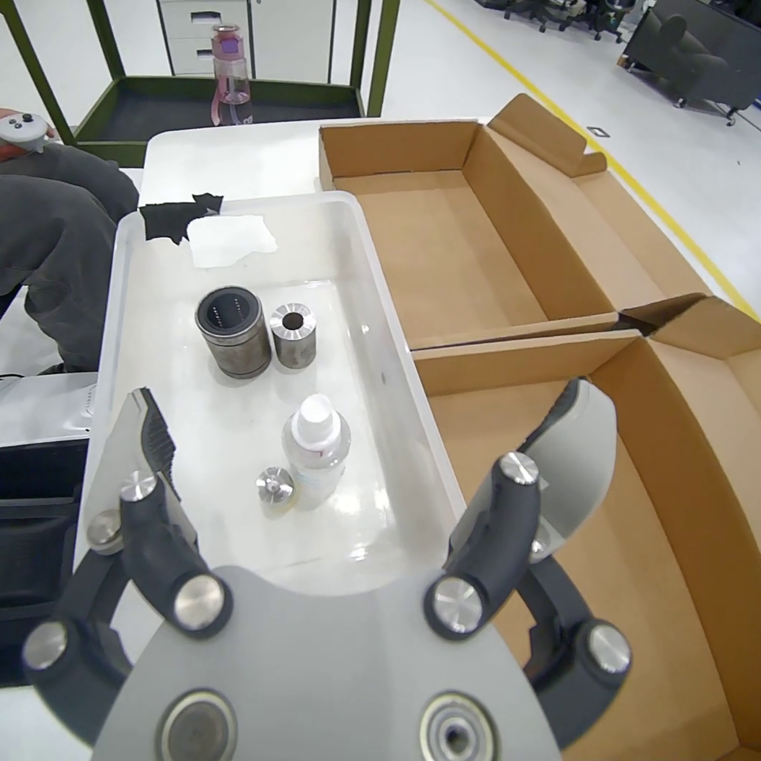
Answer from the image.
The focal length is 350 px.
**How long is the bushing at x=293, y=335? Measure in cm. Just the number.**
6.0

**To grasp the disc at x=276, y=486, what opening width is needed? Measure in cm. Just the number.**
2.3

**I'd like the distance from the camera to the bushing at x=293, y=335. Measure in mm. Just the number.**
284

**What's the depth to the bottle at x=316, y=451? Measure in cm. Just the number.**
18.0

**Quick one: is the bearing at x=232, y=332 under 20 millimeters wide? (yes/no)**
No.

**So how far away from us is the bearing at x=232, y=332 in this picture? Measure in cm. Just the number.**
25.9

